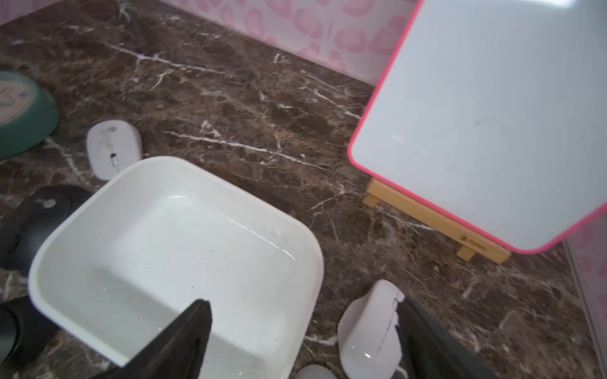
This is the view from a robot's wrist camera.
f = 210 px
(1) How much more must the gripper move forward for its fingers to be level with the white mouse at pixel <364, 328>? Use cm.
Solution: Estimated 8.2 cm.
(2) Is the white mouse at pixel <364, 328> higher or lower than the gripper's aim point in the wrist camera, and by what distance? Use cm.
Solution: Just 14.2 cm down.
(3) Sideways adjustment for the white mouse at pixel <364, 328>? Use cm.
Solution: 6.8 cm right or so.
